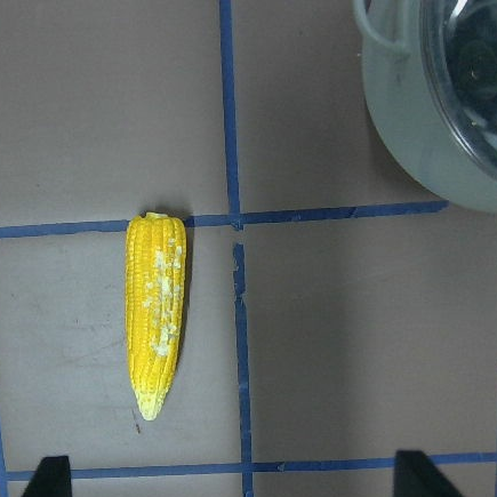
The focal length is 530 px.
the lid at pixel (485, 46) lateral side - right
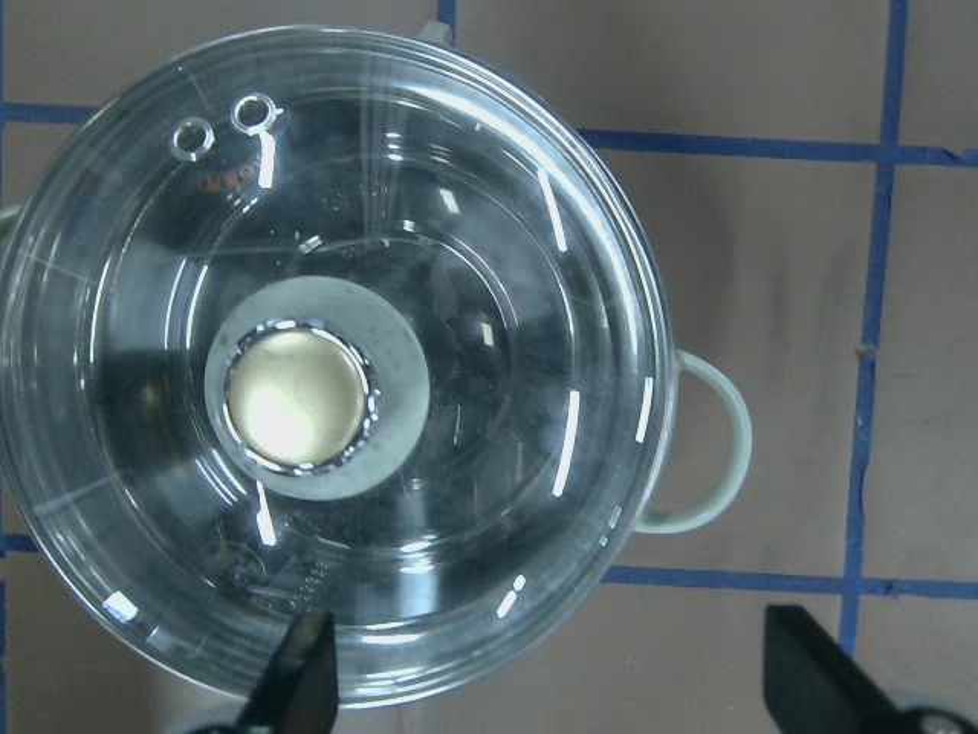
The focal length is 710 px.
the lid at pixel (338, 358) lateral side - left
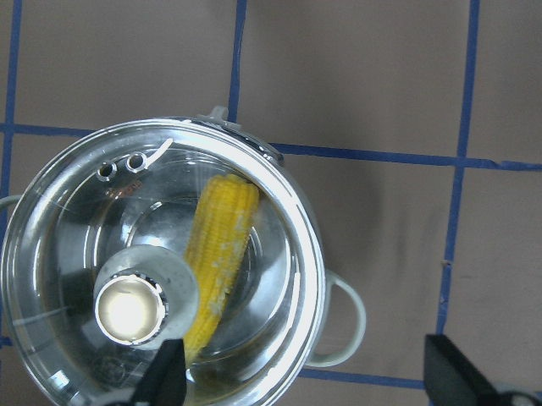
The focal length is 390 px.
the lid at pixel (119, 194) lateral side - left
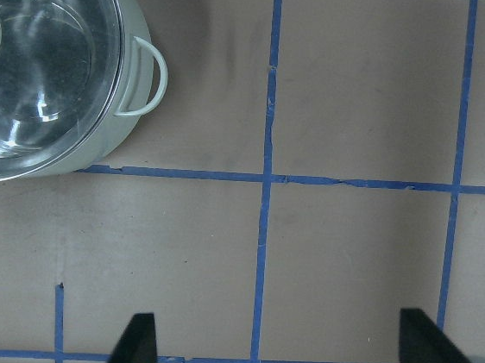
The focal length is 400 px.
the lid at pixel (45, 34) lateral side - left
